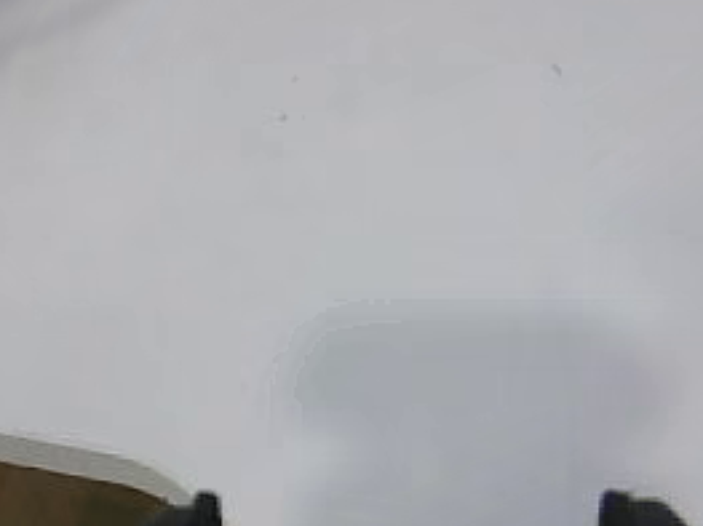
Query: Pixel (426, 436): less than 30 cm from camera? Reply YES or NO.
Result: NO.
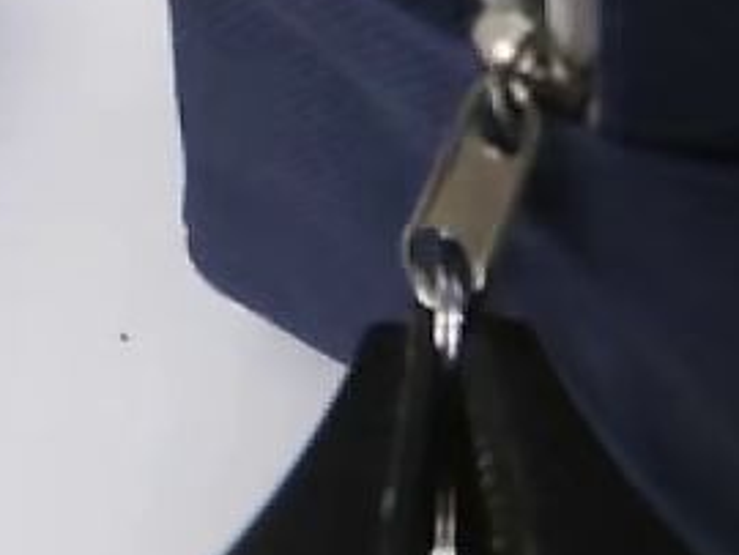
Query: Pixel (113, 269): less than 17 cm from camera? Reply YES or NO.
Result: NO.
